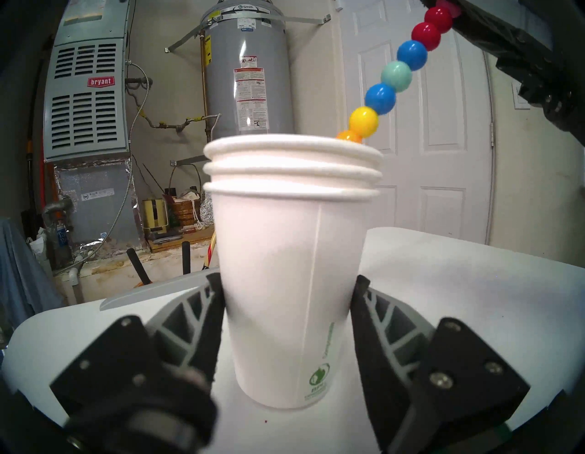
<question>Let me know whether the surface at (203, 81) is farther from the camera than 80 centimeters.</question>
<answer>Yes.</answer>
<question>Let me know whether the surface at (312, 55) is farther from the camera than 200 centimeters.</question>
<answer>No.</answer>
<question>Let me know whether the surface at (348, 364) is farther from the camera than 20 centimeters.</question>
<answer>No.</answer>
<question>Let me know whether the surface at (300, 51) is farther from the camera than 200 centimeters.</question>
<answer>No.</answer>
